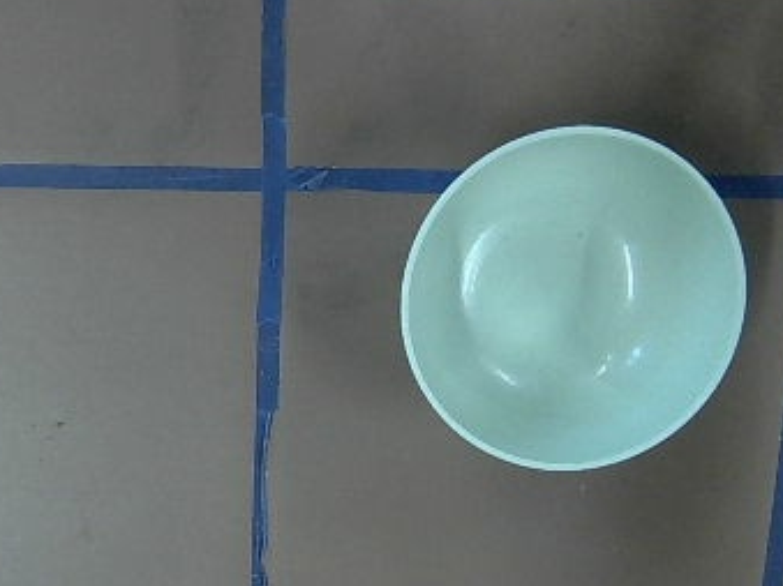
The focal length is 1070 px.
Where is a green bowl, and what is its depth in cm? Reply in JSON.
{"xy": [571, 301], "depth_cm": 47.0}
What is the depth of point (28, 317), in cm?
47.2
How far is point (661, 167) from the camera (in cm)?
41.3
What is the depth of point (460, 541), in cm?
49.5
